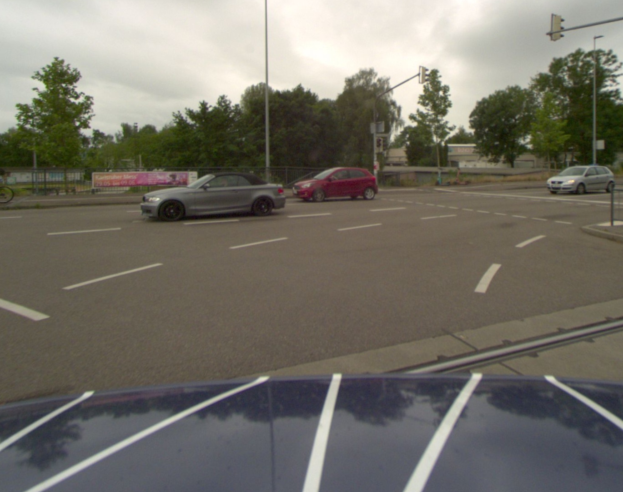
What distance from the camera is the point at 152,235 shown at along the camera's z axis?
414 inches

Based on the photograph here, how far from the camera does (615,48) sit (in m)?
45.8

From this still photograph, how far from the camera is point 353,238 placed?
31.2 feet

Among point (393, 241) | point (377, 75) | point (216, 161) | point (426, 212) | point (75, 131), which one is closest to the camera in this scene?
point (393, 241)

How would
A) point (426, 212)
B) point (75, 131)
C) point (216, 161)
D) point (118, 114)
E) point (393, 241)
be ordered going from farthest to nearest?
point (216, 161) > point (118, 114) > point (75, 131) > point (426, 212) > point (393, 241)

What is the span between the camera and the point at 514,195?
21076mm

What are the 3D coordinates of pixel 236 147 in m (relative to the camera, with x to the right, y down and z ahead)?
(-8.32, -11.08, 45.87)

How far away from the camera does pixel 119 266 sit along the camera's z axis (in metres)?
7.33

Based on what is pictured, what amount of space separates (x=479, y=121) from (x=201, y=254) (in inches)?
2516

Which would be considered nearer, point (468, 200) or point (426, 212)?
point (426, 212)

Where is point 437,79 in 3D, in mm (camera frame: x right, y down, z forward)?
(9122, -11859, 27638)

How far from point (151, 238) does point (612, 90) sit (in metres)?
64.6

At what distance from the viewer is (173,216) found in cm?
1184

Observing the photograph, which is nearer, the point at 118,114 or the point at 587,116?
the point at 118,114

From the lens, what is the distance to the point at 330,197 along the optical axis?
58.9 feet

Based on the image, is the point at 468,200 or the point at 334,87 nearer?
the point at 468,200

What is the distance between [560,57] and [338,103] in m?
30.4

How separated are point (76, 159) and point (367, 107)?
41947 millimetres

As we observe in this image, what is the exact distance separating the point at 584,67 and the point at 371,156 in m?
29.0

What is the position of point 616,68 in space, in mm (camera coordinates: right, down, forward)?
(38567, -21954, 46612)

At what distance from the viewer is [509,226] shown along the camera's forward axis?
10.9m

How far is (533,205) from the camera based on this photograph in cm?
1619

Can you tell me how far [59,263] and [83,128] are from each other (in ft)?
58.2
